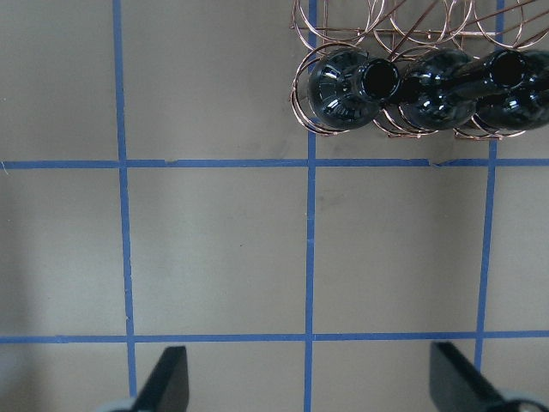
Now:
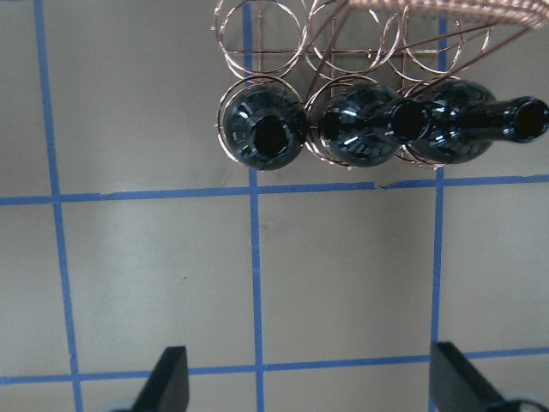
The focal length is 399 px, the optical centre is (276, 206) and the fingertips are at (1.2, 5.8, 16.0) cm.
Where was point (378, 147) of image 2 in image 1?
[455, 110]
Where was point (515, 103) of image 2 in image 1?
out of view
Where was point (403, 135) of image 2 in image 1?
[502, 82]
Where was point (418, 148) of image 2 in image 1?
[485, 117]
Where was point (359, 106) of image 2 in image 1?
[440, 69]
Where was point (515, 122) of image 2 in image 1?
out of view
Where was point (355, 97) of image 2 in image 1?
[433, 62]
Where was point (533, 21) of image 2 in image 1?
out of view
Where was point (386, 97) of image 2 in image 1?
[465, 59]
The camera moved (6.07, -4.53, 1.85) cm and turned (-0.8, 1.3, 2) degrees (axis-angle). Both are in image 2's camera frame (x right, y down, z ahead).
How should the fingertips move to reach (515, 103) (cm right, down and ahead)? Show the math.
Match in image 1: out of view, so can't triangulate
Depth ≈ 25.1 cm
Right of the camera = (x - centre x) * depth / focal length = (515 - 276) * 25.1 / 399 = 15.0 cm
Down from the camera = (y - centre y) * depth / focal length = (103 - 206) * 25.1 / 399 = -6.5 cm
From the fingertips = (right, down, depth) - fingertips = (15.0, -6.5, 25.1) - (1.2, 5.8, 16.0) = (13.8, -12.3, 9.1) cm
Would the fingertips close on that exact spot? no
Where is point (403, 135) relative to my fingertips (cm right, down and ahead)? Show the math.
Match in image 1: (502, 82)
Lens distortion: small
Corrected for the turn = (502, 82) rotated by (0.8, -1.3, -2) degrees = (487, 70)
Shift in x = 487 - 403 = 84 px
Pixels from centre = 487 - 276 = 211 px
Depth = (focal length * move right - pixels from centre * move ahead) / shift = (399 * 6.07 - 211 * 1.85) / 84 = (2421.93 - 390.35) / 84 = 2031.58 / 84 = 24.2 cm
Right of the camera = (x - centre x) * depth / focal length = (403 - 276) * 24.2 / 399 = 7.7 cm
Down from the camera = (y - centre y) * depth / focal length = (135 - 206) * 24.2 / 399 = -4.3 cm
From the fingertips = (right, down, depth) - fingertips = (7.7, -4.3, 24.2) - (1.2, 5.8, 16.0) = (6.5, -10.1, 8.2) cm
Would the fingertips close on that exact spot? no
